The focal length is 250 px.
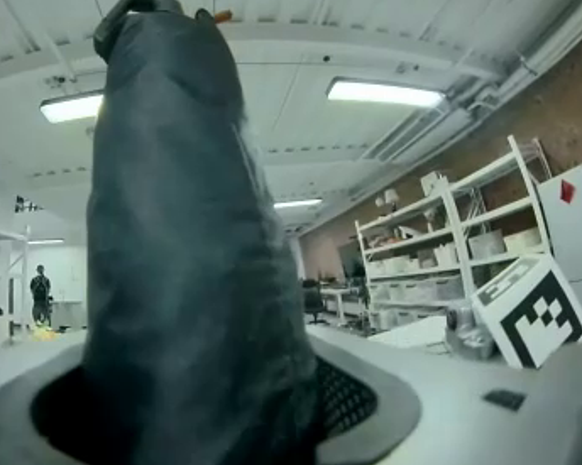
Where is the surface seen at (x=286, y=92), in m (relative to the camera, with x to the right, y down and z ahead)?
(0.021, -1.278, 2.189)

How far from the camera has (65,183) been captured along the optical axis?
2.302m

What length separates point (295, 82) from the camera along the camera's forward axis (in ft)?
6.828

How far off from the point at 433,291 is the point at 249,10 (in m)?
3.472

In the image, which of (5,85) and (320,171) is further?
(320,171)

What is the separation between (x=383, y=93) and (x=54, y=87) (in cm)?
258.8

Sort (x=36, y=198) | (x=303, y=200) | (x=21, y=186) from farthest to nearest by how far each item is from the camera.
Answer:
(x=303, y=200)
(x=36, y=198)
(x=21, y=186)

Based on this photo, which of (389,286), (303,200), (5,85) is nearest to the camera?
(5,85)

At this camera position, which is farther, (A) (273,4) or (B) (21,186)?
(B) (21,186)

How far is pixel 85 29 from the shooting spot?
91.3 centimetres

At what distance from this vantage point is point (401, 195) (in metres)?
4.391

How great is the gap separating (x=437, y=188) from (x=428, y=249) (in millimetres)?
768

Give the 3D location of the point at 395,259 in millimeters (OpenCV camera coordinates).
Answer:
(1526, 401, 3887)

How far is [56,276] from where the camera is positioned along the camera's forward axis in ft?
11.747

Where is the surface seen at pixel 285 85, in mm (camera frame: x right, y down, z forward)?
(10, -1294, 2096)

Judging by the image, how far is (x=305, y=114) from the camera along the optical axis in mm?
2635

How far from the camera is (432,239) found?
3578mm

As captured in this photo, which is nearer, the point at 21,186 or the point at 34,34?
the point at 34,34

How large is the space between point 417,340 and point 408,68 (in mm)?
2276

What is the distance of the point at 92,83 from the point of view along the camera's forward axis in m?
1.274

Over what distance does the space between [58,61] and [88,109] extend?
375mm

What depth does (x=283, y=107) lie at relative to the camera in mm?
2412

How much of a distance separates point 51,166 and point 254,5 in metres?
2.876
